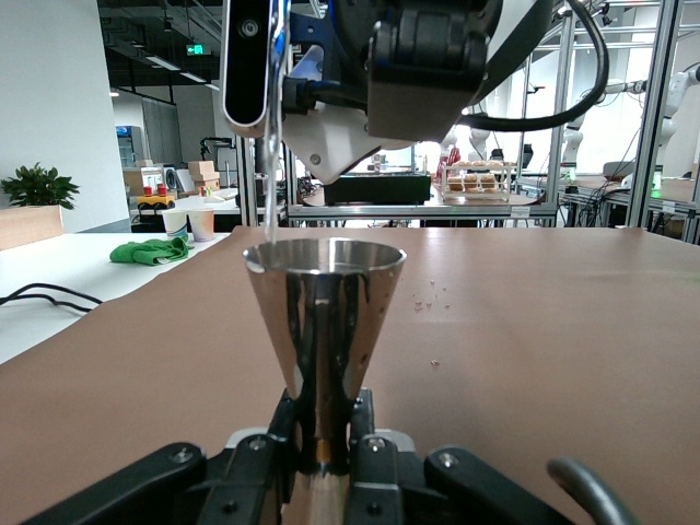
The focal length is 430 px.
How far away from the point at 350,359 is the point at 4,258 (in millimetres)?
1235

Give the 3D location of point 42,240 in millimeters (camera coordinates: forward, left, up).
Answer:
(1253, 928, 81)

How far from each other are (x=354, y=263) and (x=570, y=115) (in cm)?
14.0

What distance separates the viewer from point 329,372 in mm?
122

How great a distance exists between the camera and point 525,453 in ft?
1.037

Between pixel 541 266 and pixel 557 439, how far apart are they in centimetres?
56.3

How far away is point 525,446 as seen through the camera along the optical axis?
0.323m

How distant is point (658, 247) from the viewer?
97.5 cm

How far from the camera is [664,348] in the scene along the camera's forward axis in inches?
18.89

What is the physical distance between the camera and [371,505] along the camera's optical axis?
0.284ft

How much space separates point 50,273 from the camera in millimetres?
876

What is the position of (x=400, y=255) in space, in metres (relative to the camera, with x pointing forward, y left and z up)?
(0.129, -0.014, 0.004)

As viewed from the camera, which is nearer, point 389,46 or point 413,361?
point 389,46

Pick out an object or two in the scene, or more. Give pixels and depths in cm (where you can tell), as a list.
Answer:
- shiny metal cone cup [323, 317]: 11.2 cm
- thin clear stream [270, 164]

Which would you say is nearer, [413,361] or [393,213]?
[413,361]

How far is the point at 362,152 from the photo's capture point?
0.250 m

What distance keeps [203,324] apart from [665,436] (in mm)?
509

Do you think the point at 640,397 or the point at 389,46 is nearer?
the point at 389,46
